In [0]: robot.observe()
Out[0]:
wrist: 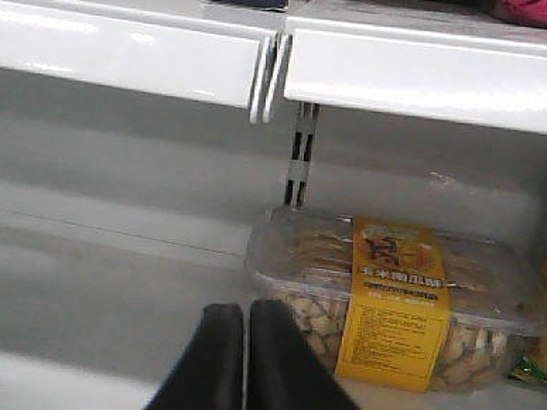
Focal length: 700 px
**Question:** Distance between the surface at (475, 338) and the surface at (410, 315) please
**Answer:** 55 mm.

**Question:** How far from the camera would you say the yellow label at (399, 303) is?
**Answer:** 527 mm.

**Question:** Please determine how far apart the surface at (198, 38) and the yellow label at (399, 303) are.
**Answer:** 303 mm.

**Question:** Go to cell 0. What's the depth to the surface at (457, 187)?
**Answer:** 661 mm.

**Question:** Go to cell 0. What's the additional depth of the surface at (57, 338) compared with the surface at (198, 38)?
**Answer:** 290 mm.

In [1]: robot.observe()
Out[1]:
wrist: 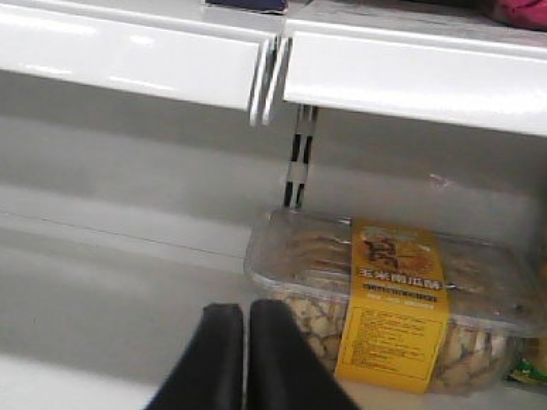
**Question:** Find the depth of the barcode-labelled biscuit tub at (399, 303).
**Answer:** 527 mm.

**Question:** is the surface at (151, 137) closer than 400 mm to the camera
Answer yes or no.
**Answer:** No.

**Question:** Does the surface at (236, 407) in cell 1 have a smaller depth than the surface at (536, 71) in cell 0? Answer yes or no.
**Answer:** Yes.

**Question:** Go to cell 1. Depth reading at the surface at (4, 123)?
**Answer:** 704 mm.

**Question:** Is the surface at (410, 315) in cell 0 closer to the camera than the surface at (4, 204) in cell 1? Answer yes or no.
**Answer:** Yes.

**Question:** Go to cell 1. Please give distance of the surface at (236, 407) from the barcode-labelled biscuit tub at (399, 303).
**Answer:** 447 mm.

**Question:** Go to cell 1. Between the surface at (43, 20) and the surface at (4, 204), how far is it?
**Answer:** 481 mm.

